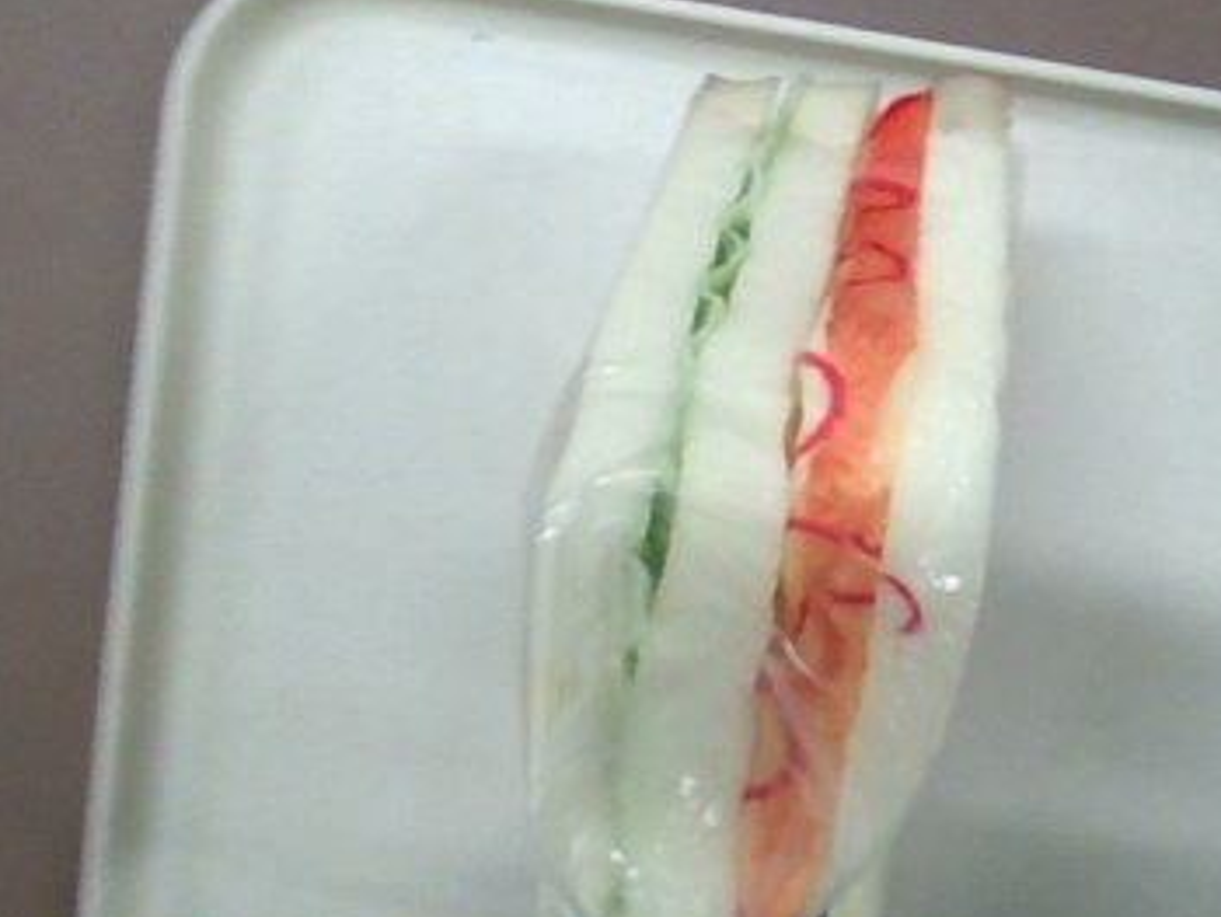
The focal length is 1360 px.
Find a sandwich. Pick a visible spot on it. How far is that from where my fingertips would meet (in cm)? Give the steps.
Where the fingertips would meet: at (715, 915), depth ~ 16.3 cm
Sandwich: at (779, 517), depth ~ 14.9 cm
Forward = object depth - fingertip depth = 14.9 - 16.3 = -1.4 cm
Right of the fingertips ~ 0.8 cm
Down from the fingertips ~ -4.8 cm
Straight-line distance = sqrt(forward**2 + right**2 + down**2) = sqrt((-1.4)**2 + 0.8**2 + (-4.8)**2) = 5.1 cm
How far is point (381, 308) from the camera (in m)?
0.263
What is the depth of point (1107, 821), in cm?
27.2
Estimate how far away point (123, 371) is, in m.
0.268
